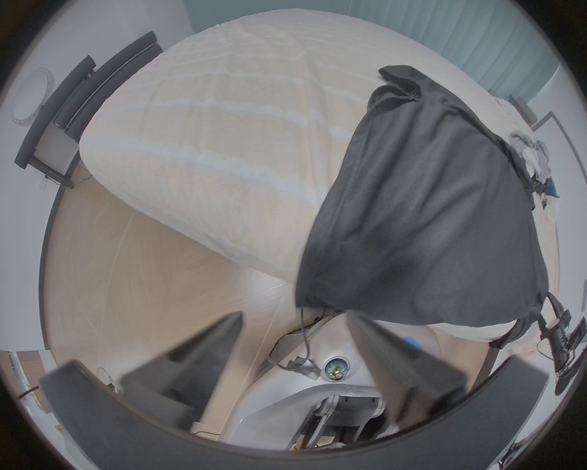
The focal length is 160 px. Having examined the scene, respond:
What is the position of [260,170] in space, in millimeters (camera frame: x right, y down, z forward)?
(-27, -54, 127)

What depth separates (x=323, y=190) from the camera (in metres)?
0.12

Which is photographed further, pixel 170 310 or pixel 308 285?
pixel 170 310

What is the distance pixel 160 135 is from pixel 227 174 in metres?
0.12

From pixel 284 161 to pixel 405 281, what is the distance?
143mm

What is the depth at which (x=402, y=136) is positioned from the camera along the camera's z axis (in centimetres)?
13.0

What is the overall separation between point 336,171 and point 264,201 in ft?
0.21

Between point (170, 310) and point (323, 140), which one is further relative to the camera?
point (170, 310)

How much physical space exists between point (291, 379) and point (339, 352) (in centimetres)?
10.9

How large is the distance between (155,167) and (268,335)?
0.54 m

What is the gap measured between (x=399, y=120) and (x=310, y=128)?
0.360ft

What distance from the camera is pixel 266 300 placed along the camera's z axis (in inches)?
19.59

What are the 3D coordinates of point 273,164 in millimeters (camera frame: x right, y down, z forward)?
(-16, -60, 128)

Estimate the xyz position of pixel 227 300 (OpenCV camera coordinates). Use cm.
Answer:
(-22.4, 22.5, 49.7)

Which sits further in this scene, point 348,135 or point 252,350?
point 252,350

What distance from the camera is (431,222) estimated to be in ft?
0.37

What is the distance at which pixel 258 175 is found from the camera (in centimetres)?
12.7

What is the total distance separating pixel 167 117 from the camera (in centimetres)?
13.9

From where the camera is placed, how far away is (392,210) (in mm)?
114

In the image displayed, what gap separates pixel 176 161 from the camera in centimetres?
13.0

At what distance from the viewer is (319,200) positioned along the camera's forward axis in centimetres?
12.3
